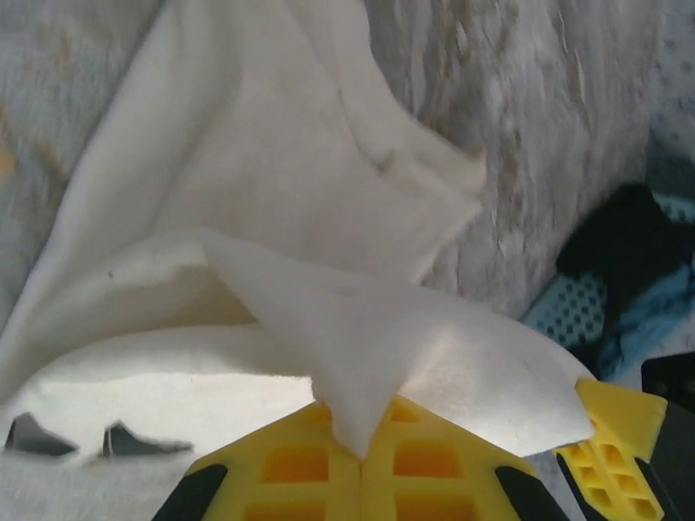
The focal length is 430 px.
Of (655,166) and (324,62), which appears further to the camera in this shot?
(655,166)

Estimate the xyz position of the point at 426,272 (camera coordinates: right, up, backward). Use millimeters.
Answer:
(59, -9, -341)

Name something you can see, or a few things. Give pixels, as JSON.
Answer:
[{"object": "cloth", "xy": [326, 271]}]

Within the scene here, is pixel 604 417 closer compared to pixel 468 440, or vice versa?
pixel 468 440

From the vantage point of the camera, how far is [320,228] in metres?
0.247

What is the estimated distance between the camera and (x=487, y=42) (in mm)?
258

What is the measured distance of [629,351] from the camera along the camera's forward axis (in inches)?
20.61

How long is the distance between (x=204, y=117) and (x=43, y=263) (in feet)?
0.277

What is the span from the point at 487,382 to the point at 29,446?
212 millimetres

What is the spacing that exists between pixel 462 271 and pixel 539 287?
202 mm

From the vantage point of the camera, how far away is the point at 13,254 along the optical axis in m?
0.156

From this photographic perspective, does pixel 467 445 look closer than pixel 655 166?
Yes

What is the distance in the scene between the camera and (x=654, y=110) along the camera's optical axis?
1.576 ft

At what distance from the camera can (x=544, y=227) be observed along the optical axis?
45.3cm

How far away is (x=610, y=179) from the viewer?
1.658 ft

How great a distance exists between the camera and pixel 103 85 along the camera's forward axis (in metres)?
0.148

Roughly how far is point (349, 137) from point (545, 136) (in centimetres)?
21.4

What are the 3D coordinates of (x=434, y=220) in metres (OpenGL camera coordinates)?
(0.059, 0.029, -0.308)
